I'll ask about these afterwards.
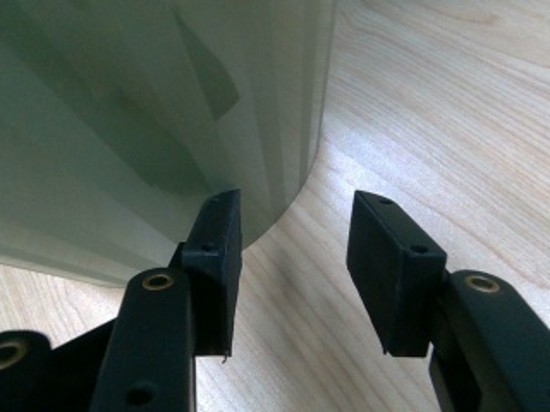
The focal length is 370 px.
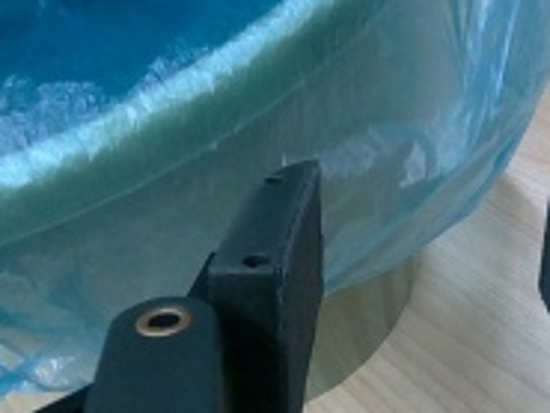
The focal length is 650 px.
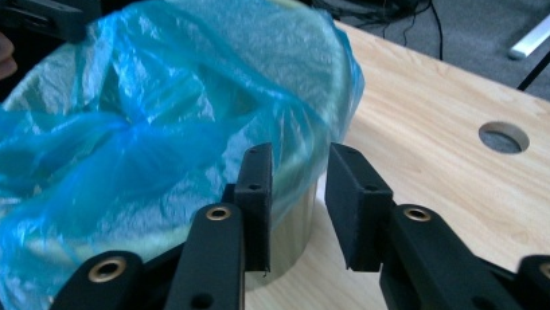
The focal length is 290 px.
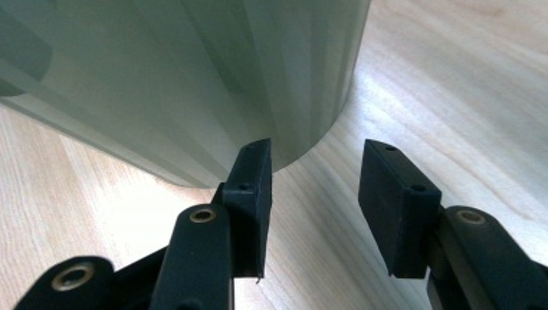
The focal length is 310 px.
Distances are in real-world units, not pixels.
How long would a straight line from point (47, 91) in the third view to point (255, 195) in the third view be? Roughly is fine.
roughly 211mm
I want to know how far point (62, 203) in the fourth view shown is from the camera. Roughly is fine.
roughly 185mm
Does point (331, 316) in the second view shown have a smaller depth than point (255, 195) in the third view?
nope
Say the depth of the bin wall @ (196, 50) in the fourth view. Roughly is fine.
roughly 81mm
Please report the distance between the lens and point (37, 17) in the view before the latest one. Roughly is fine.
roughly 200mm
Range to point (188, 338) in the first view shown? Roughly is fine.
roughly 58mm
